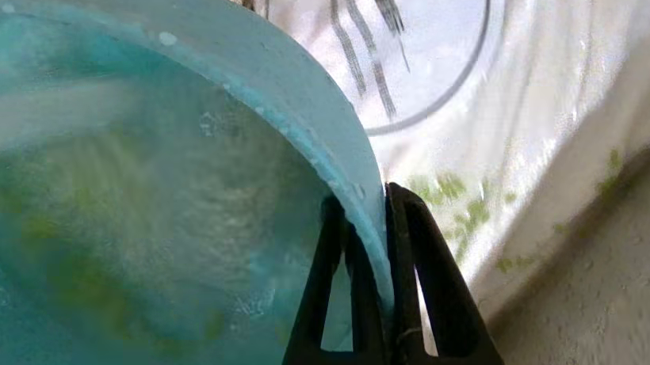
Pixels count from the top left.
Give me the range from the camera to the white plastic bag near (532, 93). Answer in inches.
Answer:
13.0 inches
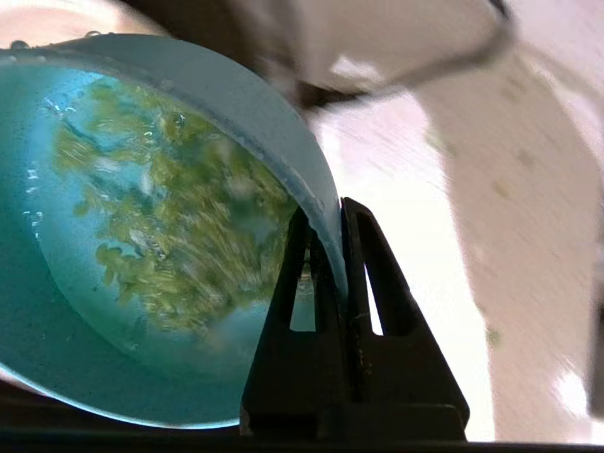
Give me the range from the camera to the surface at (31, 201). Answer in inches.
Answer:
5.9 inches
